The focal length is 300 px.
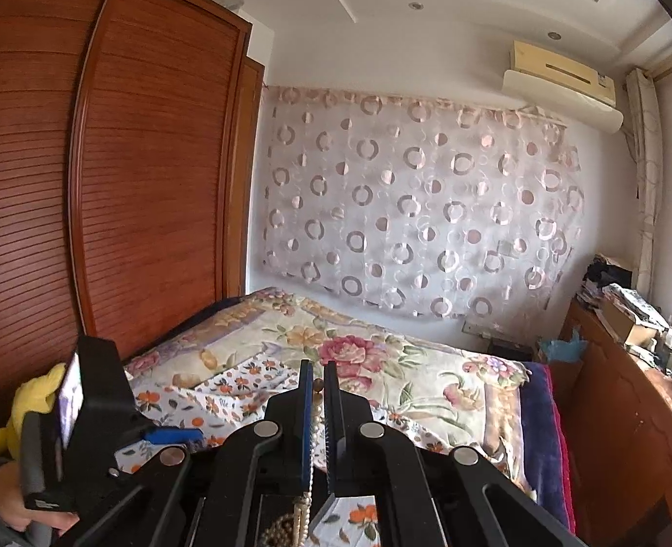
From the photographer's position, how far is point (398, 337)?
1297 mm

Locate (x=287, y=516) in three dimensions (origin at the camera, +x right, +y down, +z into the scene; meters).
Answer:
(-0.053, 0.285, 0.267)

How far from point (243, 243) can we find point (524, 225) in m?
2.064

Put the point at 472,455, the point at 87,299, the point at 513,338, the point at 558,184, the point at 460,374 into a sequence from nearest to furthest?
the point at 472,455 → the point at 87,299 → the point at 460,374 → the point at 558,184 → the point at 513,338

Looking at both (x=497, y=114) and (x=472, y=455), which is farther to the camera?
(x=497, y=114)

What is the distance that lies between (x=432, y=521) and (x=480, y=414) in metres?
1.032

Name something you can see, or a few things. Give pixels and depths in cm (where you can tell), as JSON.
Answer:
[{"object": "wardrobe", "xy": [75, 210], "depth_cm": 60.9}, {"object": "cream bead necklace", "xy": [314, 423]}, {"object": "box", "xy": [278, 535], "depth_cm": 23.7}]

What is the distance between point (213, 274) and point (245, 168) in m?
1.143

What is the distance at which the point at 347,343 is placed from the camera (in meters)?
1.224

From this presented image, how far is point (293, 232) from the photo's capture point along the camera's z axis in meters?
2.242

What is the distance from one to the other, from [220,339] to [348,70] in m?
1.969

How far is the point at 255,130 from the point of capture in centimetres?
210.0

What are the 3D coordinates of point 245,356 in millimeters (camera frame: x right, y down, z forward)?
(-320, 293, 1002)

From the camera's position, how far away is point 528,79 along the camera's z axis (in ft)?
4.037

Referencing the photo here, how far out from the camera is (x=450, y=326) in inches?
78.09

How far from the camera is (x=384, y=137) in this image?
1848 millimetres

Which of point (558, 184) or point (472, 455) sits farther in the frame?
point (558, 184)

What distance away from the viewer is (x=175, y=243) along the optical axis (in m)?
1.054
